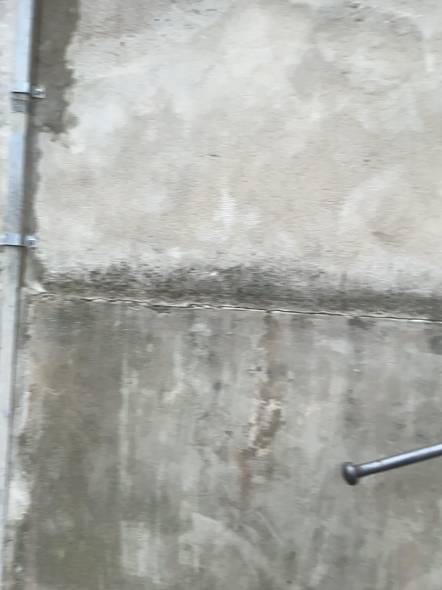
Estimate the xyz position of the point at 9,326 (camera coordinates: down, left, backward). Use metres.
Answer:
(0.08, 0.55, -1.45)

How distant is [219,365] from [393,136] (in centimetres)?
76

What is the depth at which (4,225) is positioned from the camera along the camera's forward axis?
146 cm

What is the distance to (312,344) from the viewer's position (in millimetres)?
1449

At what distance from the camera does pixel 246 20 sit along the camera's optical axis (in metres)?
1.47

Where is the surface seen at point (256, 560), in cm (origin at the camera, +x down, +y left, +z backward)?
(70, -9, -147)

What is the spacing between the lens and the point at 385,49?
1469 mm

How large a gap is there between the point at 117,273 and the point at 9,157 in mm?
419

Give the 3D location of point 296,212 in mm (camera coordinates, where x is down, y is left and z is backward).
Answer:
(-216, -199, -1480)

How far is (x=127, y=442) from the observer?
1.46 metres

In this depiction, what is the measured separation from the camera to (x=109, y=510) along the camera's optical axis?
147 cm

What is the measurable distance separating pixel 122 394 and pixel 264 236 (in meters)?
0.56

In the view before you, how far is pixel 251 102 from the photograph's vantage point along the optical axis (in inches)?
58.1

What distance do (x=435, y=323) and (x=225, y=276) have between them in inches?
21.9

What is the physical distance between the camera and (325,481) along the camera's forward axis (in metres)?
1.46

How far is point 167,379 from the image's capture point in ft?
4.78

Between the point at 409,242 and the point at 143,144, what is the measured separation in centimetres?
75

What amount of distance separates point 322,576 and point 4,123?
1452mm
